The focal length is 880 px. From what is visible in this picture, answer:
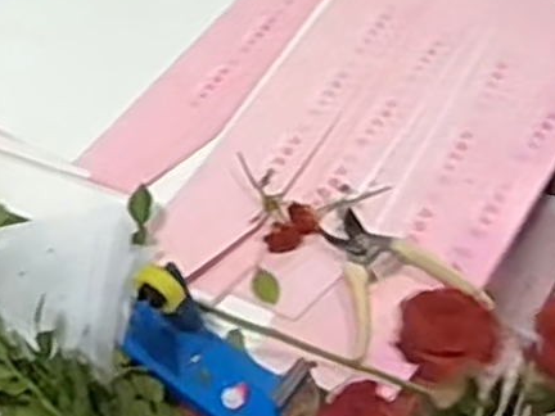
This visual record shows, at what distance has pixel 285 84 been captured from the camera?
3.149ft

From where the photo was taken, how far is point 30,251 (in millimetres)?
839

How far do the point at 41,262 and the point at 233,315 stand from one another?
190mm

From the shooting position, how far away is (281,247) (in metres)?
0.841

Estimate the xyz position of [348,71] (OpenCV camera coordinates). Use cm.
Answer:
(7.9, -15.4, 98.9)

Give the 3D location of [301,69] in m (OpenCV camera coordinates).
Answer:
(0.025, -0.154, 0.974)

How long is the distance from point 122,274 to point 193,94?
271mm

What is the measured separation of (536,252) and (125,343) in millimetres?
842

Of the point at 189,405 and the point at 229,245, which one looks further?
the point at 229,245

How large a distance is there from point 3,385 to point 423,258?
39.1cm

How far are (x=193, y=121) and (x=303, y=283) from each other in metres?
0.232

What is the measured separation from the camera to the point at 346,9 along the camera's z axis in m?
1.036

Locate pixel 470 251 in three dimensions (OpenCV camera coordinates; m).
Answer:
(0.184, 0.041, 0.852)

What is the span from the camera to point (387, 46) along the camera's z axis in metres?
1.024

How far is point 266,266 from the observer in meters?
0.835

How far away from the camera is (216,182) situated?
88.2 cm

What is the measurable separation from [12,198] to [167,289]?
284mm

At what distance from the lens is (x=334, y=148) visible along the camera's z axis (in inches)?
36.50

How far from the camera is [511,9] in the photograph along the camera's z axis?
1.071m
